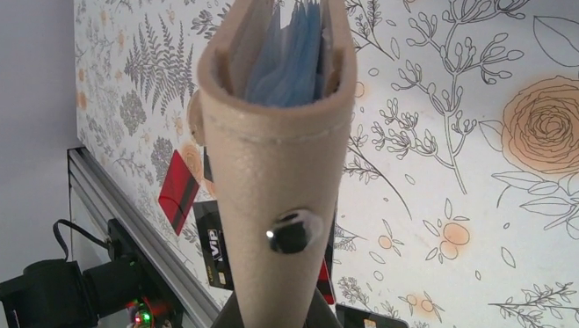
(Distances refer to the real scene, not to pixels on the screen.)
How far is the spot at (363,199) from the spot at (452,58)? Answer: 9.1 centimetres
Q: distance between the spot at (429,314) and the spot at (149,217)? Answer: 35.2 centimetres
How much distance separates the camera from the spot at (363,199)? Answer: 22.8 centimetres
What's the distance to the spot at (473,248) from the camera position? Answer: 18.7 centimetres
